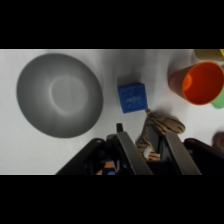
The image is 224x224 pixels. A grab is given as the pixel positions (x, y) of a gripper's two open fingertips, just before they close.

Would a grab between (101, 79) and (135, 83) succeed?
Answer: No

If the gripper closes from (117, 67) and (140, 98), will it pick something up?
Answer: No

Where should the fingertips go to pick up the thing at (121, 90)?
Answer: [[115, 100], [147, 93]]

